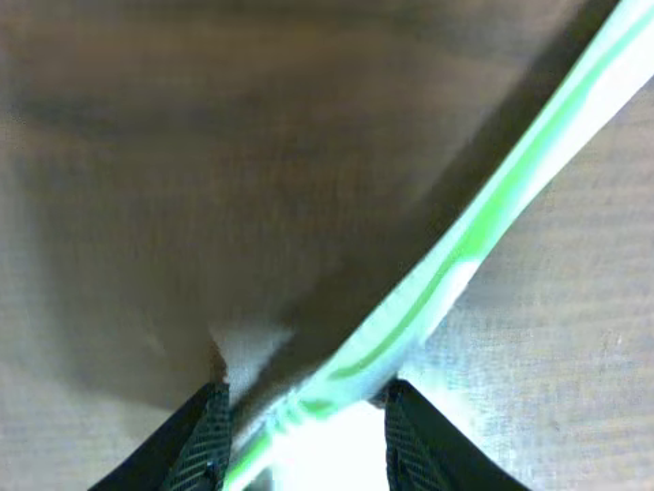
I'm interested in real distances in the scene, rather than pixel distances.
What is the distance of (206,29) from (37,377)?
7.7 cm

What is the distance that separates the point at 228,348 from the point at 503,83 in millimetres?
74

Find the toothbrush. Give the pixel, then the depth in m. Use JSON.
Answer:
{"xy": [499, 205], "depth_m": 0.089}

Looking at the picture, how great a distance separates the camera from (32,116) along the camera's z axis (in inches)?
2.86

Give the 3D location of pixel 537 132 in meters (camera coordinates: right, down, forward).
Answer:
(0.039, -0.021, 0.085)

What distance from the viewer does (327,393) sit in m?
0.097

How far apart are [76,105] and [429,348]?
0.084m

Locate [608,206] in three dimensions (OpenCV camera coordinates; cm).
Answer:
(5.6, -0.8, 9.2)

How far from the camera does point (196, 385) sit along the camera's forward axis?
9.4cm

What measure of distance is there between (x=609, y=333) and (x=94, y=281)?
0.111 m

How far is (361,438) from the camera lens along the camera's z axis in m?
0.102

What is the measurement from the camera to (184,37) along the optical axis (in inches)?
2.84

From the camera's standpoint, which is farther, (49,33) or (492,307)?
(492,307)

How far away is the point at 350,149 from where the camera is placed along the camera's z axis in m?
0.082

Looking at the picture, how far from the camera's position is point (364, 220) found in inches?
3.40

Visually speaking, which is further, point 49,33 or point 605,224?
point 605,224

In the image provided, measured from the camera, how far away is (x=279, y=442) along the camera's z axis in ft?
0.327
